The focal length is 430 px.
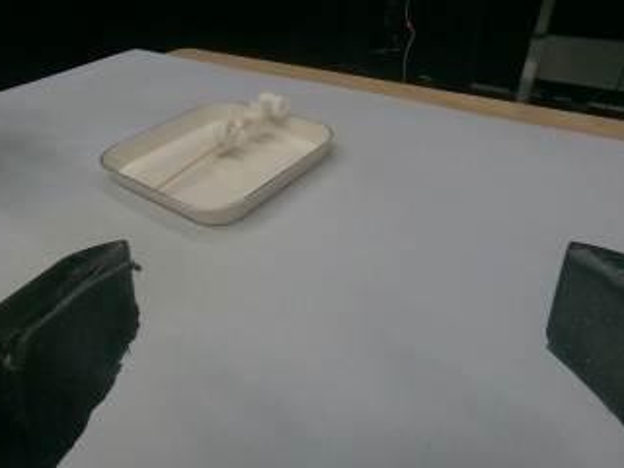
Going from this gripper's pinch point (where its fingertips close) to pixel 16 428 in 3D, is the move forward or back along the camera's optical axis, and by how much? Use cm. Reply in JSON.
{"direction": "back", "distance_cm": 5.8}

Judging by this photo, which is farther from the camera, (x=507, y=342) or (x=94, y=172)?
(x=94, y=172)

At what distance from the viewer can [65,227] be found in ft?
0.95

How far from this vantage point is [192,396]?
0.19 m

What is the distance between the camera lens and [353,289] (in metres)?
0.23

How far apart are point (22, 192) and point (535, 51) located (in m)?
1.67

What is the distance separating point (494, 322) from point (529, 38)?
1.67 m

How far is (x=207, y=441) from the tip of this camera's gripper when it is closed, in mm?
108

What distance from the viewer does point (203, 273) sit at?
248mm

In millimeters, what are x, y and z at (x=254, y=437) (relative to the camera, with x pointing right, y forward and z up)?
(-23, 171, -83)

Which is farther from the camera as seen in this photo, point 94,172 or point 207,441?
point 94,172

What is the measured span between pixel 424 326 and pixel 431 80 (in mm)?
1860

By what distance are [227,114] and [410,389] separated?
0.32m

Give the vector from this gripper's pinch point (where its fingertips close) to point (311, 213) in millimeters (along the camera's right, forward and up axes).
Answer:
(-6, 180, 21)

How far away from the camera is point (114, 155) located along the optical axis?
1.129ft

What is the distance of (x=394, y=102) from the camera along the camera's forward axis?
445 millimetres

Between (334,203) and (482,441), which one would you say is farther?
(334,203)

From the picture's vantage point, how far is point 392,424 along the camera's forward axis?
0.17 meters

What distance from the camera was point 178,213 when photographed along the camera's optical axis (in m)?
0.29

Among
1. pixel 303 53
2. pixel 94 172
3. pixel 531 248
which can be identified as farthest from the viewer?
pixel 303 53

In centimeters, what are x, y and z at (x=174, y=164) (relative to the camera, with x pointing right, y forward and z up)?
(-11.5, 35.1, 5.8)

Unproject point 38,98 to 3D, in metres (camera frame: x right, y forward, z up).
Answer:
(-0.336, 0.505, 0.166)

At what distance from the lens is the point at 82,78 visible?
55.7cm

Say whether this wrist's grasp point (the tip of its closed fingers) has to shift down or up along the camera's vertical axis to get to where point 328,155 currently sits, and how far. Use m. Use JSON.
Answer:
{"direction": "up", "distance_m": 0.073}

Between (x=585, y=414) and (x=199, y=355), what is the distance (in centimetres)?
16.9

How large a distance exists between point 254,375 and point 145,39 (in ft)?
3.65

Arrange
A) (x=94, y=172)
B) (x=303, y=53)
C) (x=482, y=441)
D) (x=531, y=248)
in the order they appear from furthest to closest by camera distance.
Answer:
1. (x=303, y=53)
2. (x=94, y=172)
3. (x=531, y=248)
4. (x=482, y=441)
